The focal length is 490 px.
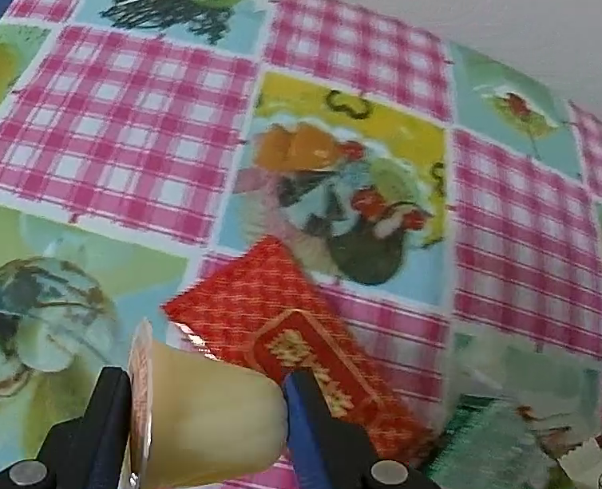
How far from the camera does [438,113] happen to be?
11.63 inches

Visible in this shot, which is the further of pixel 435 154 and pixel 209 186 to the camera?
pixel 435 154

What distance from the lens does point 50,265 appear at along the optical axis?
193 millimetres

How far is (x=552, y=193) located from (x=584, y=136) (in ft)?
0.301

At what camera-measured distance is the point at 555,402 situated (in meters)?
0.235

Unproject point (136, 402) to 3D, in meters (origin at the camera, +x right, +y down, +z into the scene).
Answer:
(-0.037, 0.037, 0.105)

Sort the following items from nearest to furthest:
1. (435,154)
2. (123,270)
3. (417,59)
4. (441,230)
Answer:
1. (123,270)
2. (441,230)
3. (435,154)
4. (417,59)

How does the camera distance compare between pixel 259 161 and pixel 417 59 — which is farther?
pixel 417 59

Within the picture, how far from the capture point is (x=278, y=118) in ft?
0.850

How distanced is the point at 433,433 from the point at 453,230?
0.107 metres

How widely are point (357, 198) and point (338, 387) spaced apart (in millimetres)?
98

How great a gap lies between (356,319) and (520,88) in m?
0.241

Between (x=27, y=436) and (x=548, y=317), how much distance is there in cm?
26.8

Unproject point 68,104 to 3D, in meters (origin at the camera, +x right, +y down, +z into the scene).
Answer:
(-0.120, -0.075, 0.230)

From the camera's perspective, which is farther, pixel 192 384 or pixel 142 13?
pixel 142 13

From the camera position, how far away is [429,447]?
200 mm

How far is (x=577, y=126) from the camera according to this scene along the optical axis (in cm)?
34.5

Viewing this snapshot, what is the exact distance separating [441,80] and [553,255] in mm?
135

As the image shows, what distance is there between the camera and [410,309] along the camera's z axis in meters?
0.232

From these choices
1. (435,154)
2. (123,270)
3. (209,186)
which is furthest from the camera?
(435,154)

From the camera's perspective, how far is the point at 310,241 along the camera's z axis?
231 millimetres

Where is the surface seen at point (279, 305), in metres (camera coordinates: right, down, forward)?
(-0.009, 0.026, 0.205)

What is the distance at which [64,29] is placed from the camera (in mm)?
254
